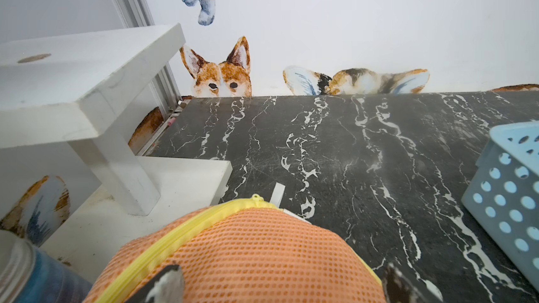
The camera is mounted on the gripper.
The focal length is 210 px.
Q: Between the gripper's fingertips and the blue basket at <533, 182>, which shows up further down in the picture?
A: The gripper's fingertips
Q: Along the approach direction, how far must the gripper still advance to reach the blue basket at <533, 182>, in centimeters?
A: 6.3 centimeters
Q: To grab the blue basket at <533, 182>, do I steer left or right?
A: Right
